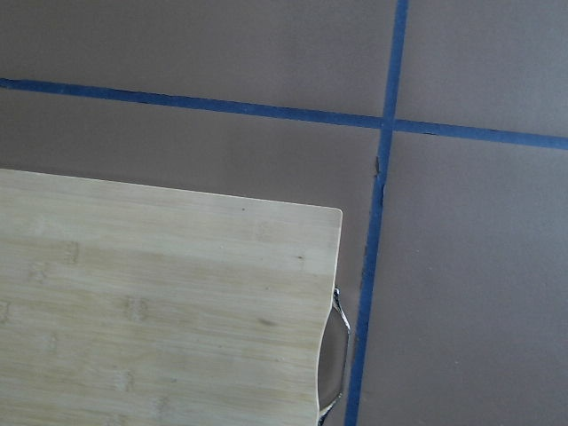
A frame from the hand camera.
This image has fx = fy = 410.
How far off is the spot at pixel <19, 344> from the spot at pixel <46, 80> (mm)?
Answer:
233 mm.
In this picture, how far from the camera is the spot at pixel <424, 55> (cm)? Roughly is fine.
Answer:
36 cm.
